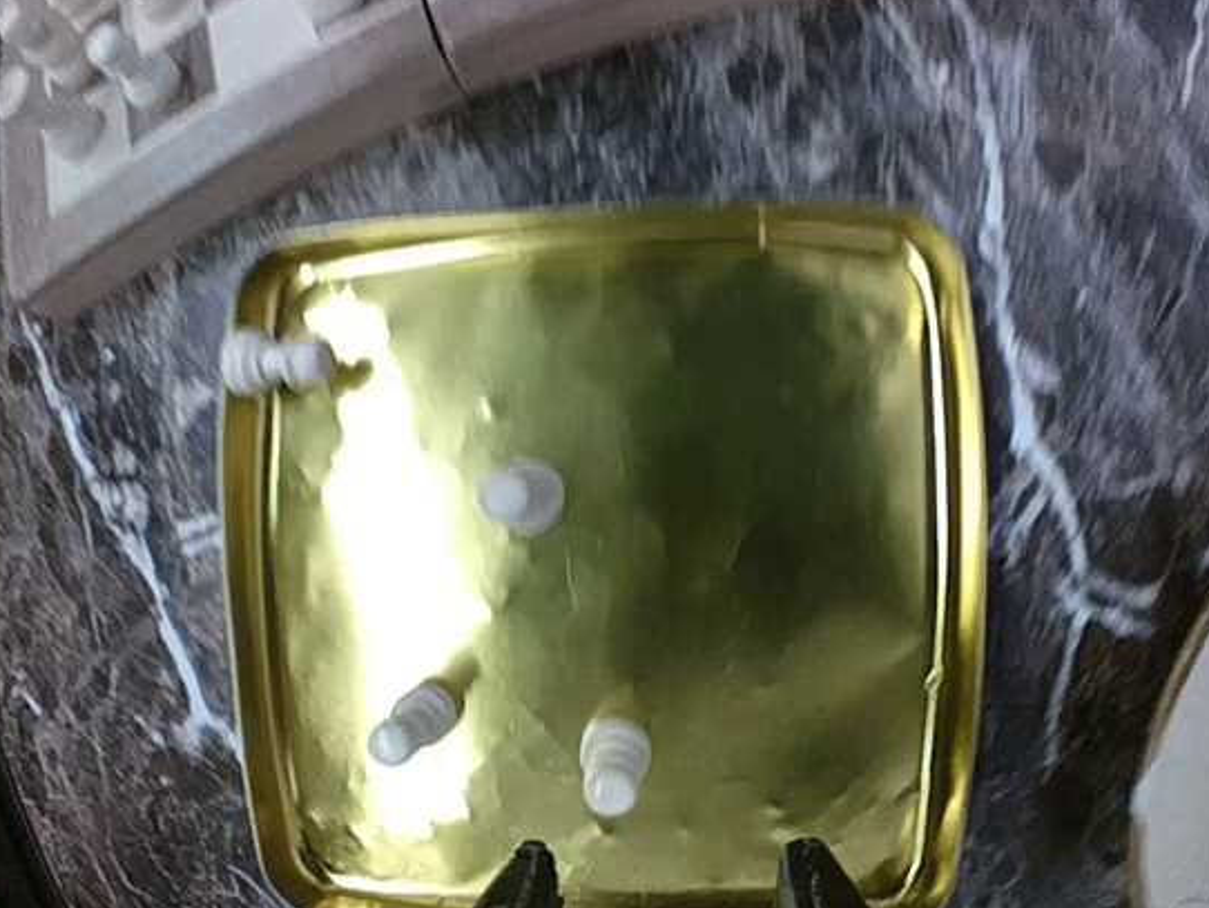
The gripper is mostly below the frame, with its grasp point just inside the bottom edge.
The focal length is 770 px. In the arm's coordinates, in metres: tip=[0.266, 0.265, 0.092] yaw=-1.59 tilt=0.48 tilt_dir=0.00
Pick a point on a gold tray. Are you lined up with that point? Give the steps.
Gold tray: pixel (743, 384)
Spot straight below the gripper: (673, 723)
Offset right in the picture ≈ 0.017 m
Offset up in the picture ≈ 0.077 m
Picture right, in the arm's axes = (cos(yaw), sin(yaw)) = (cos(-1.59), sin(-1.59)) = (-0.019, -1.000)
Picture up, in the arm's axes = (-sin(yaw), cos(yaw)) = (1.000, -0.019)
Move = offset right × picture right + offset up × picture up = 0.017 × (-0.019, -1.000) + 0.077 × (1.000, -0.019) = (0.077, -0.018) m
Target = tip + move = (0.266, 0.265) + (0.077, -0.018) = (0.343, 0.247) m
Distance to move = √(0.077² + (-0.018)²) = 0.079 m
Lined up (within 0.02 m)? 0.079 ≥ 0.02, so no
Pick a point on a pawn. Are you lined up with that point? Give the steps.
Pawn: pixel (257, 362)
Spot straight below the gripper: (673, 723)
Offset right in the picture ≈ -0.098 m
Offset up in the picture ≈ 0.084 m
Picture right, in the arm's axes = (cos(yaw), sin(yaw)) = (cos(-1.59), sin(-1.59)) = (-0.019, -1.000)
Picture up, in the arm's axes = (-sin(yaw), cos(yaw)) = (1.000, -0.019)
Move = offset right × picture right + offset up × picture up = -0.098 × (-0.019, -1.000) + 0.084 × (1.000, -0.019) = (0.086, 0.096) m
Target = tip + move = (0.266, 0.265) + (0.086, 0.096) = (0.352, 0.361) m
Distance to move = √(0.086² + 0.096²) = 0.129 m
Lined up (within 0.02 m)? 0.129 ≥ 0.02, so no
